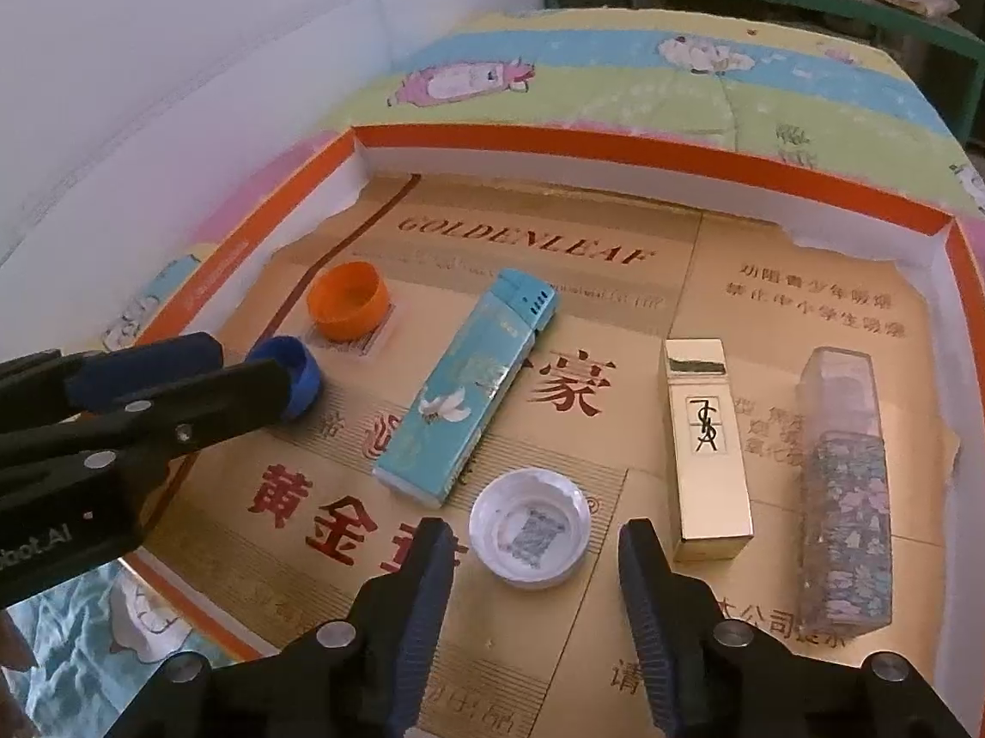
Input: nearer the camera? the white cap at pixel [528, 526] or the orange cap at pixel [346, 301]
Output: white cap
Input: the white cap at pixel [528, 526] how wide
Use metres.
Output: 0.031
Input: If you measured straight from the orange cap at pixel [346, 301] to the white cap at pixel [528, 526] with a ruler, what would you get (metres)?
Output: 0.111
